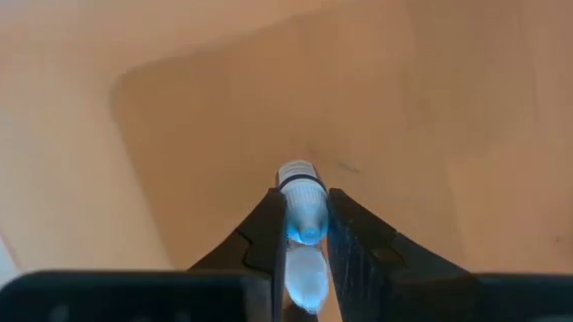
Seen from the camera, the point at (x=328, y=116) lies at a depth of 5.8 inches.
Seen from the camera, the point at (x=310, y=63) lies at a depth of 5.7 inches.
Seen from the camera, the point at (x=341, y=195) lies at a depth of 4.1 inches.
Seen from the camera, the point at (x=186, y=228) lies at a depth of 6.0 inches.
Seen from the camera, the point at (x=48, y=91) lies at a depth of 5.4 inches.
